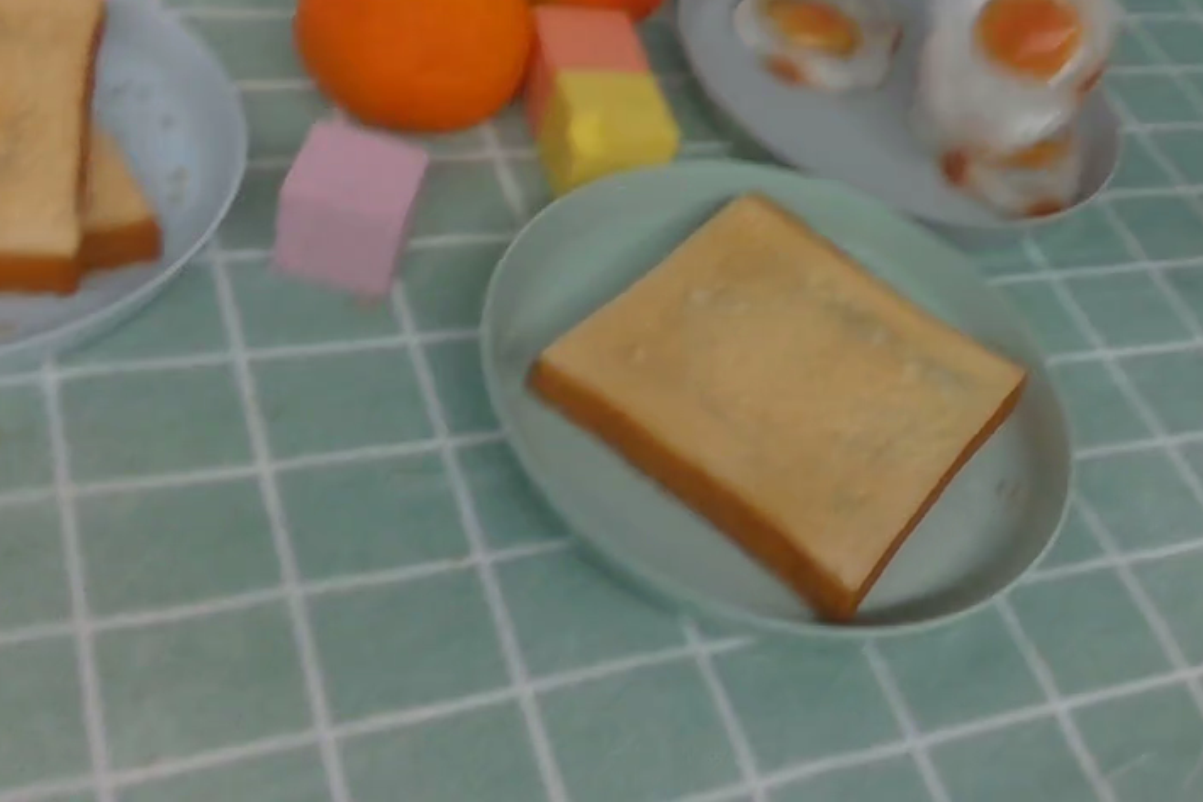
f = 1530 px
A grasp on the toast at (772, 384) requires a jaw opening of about 11 centimeters.
